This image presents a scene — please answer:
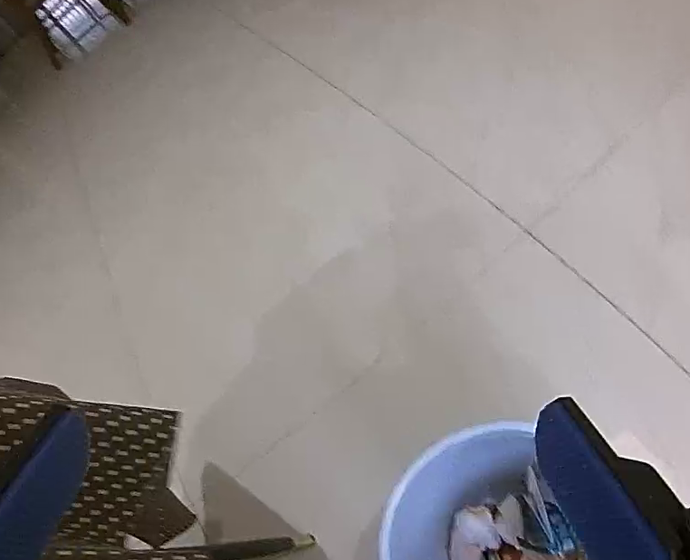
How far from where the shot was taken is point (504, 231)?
3.343 ft

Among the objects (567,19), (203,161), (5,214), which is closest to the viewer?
(567,19)

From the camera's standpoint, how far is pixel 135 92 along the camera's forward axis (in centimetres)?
199.3

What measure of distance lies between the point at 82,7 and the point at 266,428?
3.174 m

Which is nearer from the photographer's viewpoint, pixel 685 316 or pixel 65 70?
pixel 685 316

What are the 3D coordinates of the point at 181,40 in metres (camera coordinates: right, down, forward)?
(-0.656, -0.973, 2.052)

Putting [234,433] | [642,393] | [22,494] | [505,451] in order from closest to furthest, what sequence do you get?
[22,494], [505,451], [642,393], [234,433]

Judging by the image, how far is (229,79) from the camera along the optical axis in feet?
5.627

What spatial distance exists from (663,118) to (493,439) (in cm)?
79.4

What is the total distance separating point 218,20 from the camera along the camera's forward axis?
2004 mm

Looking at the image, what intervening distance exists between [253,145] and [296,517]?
38.45 inches

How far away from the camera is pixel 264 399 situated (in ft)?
3.465

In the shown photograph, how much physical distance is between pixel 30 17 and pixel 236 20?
1.466m

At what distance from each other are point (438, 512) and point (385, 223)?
636 millimetres

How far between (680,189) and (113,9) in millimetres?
2778

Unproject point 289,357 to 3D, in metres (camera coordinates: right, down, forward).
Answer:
(-0.107, 0.152, 1.079)

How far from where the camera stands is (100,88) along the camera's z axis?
218.2cm

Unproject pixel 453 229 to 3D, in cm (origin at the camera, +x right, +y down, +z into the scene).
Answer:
(21.0, -9.7, 106.9)

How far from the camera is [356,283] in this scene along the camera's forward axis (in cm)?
110.2

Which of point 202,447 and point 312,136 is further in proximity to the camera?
point 312,136

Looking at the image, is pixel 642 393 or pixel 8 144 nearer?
pixel 642 393

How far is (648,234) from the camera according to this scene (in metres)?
0.887

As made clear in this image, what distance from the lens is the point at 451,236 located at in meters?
1.063
